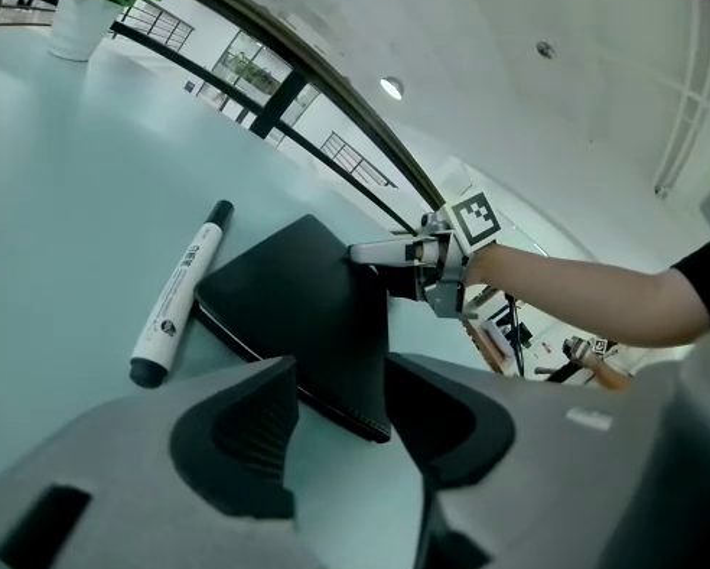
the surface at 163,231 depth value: 11.2 cm
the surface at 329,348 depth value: 15.3 cm
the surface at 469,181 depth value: 423.8 cm
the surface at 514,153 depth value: 258.6 cm
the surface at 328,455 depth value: 11.1 cm
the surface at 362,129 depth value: 64.6 cm
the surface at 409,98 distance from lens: 397.5 cm
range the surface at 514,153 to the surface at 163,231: 405.8 cm
